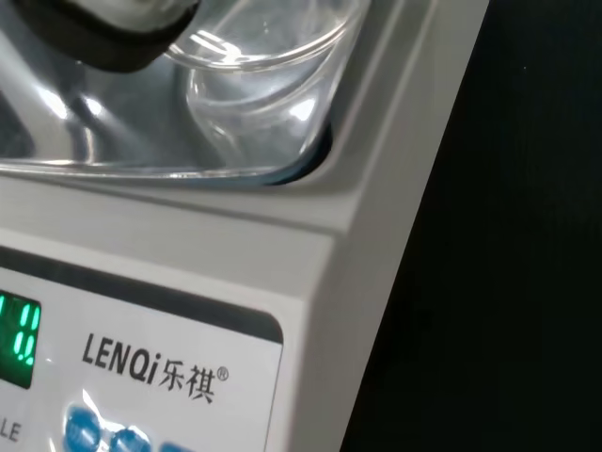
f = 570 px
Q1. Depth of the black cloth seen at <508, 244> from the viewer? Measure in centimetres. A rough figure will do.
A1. Approximately 18 centimetres.

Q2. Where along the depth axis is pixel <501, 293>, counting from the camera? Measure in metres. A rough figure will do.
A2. Looks like 0.17 metres.

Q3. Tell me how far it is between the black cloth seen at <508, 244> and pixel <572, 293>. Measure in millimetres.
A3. I get 23 millimetres.

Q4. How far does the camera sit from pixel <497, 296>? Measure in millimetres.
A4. Around 174 millimetres.

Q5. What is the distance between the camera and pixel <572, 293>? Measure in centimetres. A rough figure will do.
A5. 17 centimetres.

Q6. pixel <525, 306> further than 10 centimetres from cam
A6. yes

